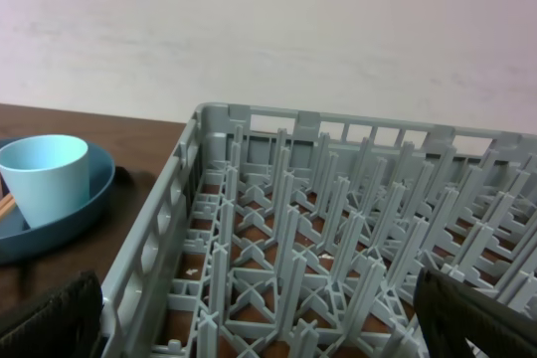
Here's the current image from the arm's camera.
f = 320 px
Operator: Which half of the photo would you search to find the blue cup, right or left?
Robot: Left.
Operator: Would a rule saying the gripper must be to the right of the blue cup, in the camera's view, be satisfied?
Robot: Yes.
